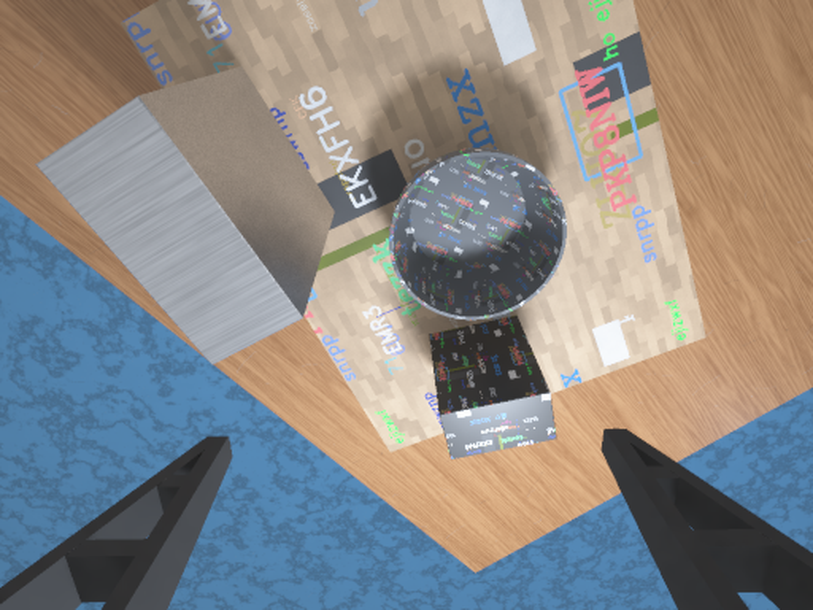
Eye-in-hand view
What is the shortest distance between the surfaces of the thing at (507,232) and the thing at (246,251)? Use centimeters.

5.4

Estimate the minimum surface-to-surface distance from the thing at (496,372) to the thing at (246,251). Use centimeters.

17.3

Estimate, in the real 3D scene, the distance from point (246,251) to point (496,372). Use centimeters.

28.2

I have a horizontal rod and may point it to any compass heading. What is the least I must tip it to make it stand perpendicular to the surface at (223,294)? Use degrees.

90

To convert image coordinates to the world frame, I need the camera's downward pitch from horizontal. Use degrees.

62

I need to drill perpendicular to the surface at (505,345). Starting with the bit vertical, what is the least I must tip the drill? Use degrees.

90

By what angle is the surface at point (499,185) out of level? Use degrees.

0

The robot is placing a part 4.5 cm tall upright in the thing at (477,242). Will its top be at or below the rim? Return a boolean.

True

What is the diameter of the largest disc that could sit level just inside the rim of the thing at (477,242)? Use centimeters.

15.1

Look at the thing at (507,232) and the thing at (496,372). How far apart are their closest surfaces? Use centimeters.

4.7

